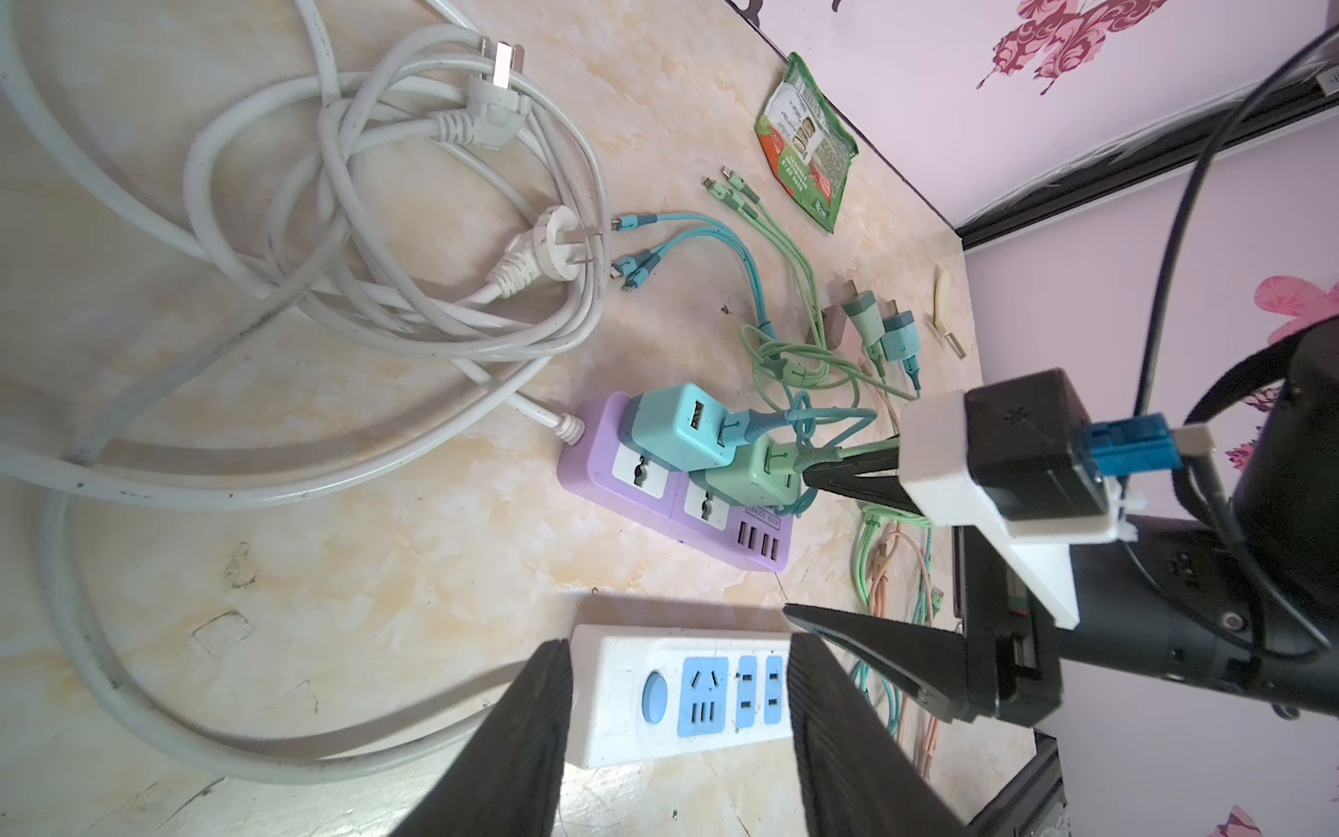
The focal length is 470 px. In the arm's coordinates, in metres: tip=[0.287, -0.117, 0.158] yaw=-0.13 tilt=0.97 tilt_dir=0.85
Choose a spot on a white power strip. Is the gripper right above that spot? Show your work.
White power strip: pixel (671, 690)
Spot straight below the gripper: (458, 604)
Error right in the picture ≈ 0.099 m
Error up in the picture ≈ -0.041 m
Picture right, in the arm's axes = (cos(yaw), sin(yaw)) = (cos(-0.13), sin(-0.13)) = (0.992, -0.130)
Picture up, in the arm's axes = (-sin(yaw), cos(yaw)) = (0.130, 0.992)
Move = error right * picture right + error up * picture up = 0.099 * (0.992, -0.130) + (-0.041) * (0.130, 0.992) = (0.093, -0.054) m
Target = tip + move = (0.287, -0.117) + (0.093, -0.054) = (0.380, -0.171) m
Length of the move = sqrt(0.093^2 + (-0.054)^2) = 0.108 m
Lined up (within 0.02 m)? 0.108 >= 0.02, so no
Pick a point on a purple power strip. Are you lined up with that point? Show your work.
Purple power strip: pixel (750, 545)
Spot straight below the gripper: (458, 604)
Error right in the picture ≈ 0.160 m
Error up in the picture ≈ 0.023 m
Picture right, in the arm's axes = (cos(yaw), sin(yaw)) = (cos(-0.13), sin(-0.13)) = (0.992, -0.130)
Picture up, in the arm's axes = (-sin(yaw), cos(yaw)) = (0.130, 0.992)
Move = error right * picture right + error up * picture up = 0.160 * (0.992, -0.130) + 0.023 * (0.130, 0.992) = (0.162, 0.002) m
Target = tip + move = (0.287, -0.117) + (0.162, 0.002) = (0.449, -0.115) m
Length of the move = sqrt(0.162^2 + 0.002^2) = 0.162 m
Lined up (within 0.02 m)? 0.162 >= 0.02, so no
